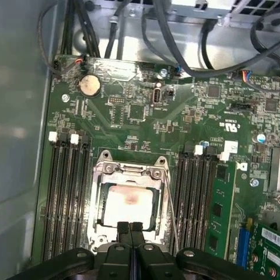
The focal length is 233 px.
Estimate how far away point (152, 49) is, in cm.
23.6
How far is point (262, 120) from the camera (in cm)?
22.7
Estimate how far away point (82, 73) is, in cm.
23.2
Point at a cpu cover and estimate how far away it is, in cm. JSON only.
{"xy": [130, 170], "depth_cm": 22.3}
